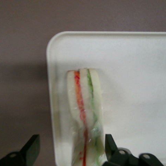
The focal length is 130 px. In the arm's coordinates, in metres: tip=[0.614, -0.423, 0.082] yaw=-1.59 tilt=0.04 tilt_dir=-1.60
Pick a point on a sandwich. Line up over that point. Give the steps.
Sandwich: at (85, 117)
Spot straight below the gripper: (81, 127)
Gap right in the picture ≈ 0.005 m
Gap up in the picture ≈ 0.011 m
Picture right, in the arm's axes = (cos(yaw), sin(yaw)) = (cos(-1.59), sin(-1.59)) = (-0.019, -1.000)
Picture up, in the arm's axes = (-sin(yaw), cos(yaw)) = (1.000, -0.019)
Move = gap right × picture right + gap up × picture up = 0.005 × (-0.019, -1.000) + 0.011 × (1.000, -0.019) = (0.011, -0.005) m
New position = tip + move = (0.614, -0.423) + (0.011, -0.005) = (0.625, -0.428) m
Length of the move = √(0.011² + (-0.005)²) = 0.012 m
Lined up before the move (within 0.02 m)? 0.012 < 0.02, so yes
